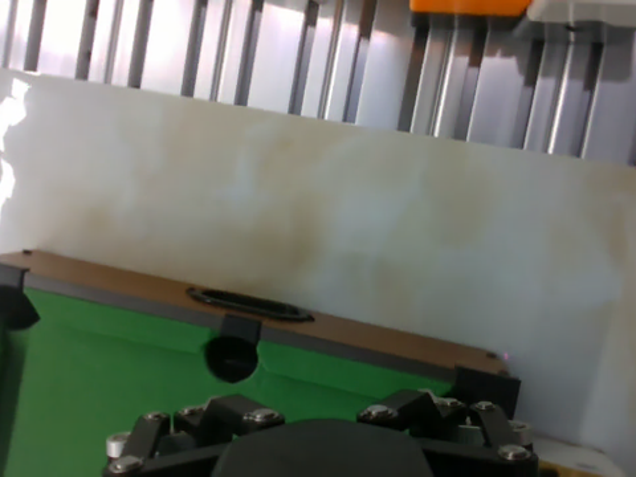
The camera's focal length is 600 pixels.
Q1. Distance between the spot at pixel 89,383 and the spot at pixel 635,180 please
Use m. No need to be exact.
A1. 0.39 meters.

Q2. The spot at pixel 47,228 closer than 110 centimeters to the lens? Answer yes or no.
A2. Yes.

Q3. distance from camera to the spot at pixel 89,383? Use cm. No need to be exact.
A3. 40 centimeters.

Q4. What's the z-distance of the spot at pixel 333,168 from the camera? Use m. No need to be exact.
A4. 0.43 meters.

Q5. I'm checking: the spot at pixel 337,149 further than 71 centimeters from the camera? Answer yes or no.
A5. No.

